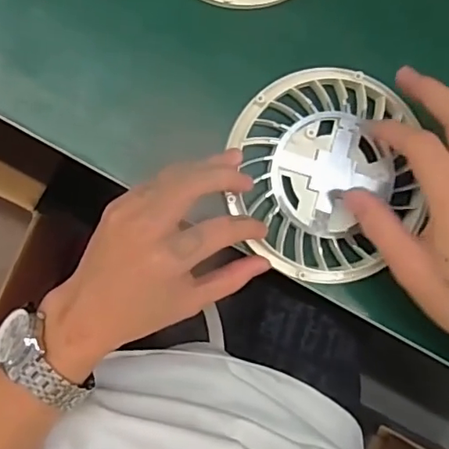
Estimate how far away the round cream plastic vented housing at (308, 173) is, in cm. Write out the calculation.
Edge pixels: (325, 68), (325, 284)
Physical size ~ 13.7 cm
Size in pixels = 284 - 68 = 216 px
Focal length ~ 540 px
Depth = focal length * physical size / size in pixels = 540 * 13.7 / 216 = 34.2 cm
